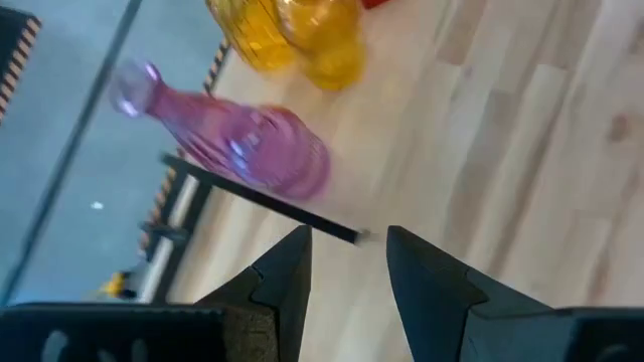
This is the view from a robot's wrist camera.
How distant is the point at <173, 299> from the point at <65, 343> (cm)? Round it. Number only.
50
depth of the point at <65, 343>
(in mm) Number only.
36
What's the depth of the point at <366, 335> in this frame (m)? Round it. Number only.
0.42
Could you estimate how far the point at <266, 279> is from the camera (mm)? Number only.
68
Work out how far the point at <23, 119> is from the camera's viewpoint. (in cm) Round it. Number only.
173
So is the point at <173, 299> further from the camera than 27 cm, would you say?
yes
